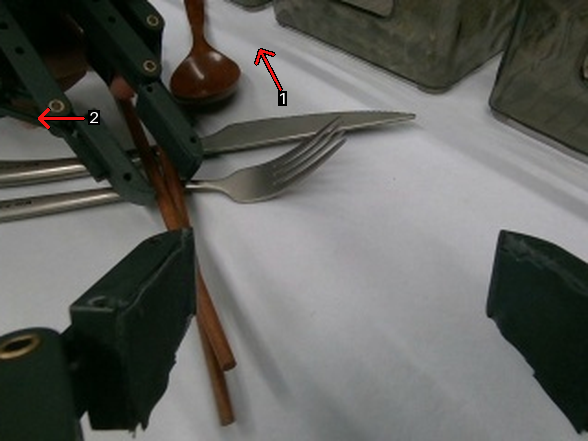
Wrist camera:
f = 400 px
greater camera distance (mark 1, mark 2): mark 1
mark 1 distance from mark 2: 0.16 m
